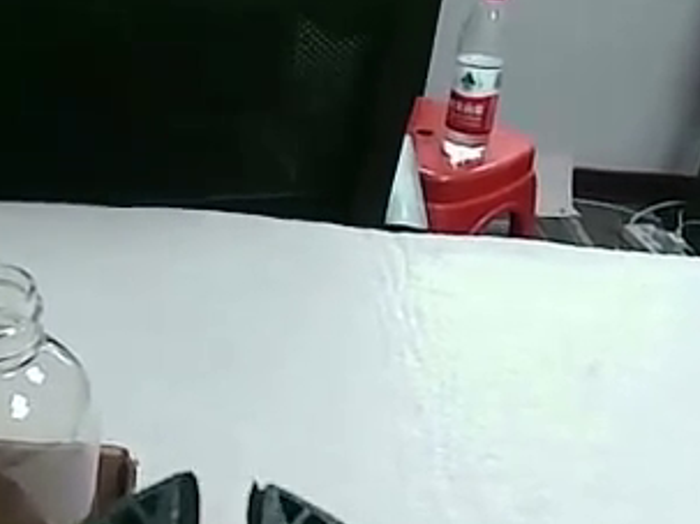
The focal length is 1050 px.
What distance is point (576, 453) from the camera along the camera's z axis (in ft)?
1.41

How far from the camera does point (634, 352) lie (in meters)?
0.51

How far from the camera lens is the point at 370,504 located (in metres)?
0.38

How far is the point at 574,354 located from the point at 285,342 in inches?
5.31

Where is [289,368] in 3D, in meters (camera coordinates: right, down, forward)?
(-0.026, 0.046, 0.452)

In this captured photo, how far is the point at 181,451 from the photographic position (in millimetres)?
390

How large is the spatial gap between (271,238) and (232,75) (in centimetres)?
15.9

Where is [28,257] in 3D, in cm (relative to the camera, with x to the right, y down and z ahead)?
(-15.8, -0.3, 50.3)

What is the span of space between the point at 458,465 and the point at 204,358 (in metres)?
0.12

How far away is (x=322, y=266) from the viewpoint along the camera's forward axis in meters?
0.54

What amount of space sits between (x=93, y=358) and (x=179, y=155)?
0.930ft

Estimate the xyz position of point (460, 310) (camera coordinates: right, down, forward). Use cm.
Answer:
(5.3, 2.4, 51.7)

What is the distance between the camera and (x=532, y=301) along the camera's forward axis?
0.54 m

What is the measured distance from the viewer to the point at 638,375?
48.9cm

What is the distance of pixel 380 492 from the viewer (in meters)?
0.39

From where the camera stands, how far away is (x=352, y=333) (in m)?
0.48
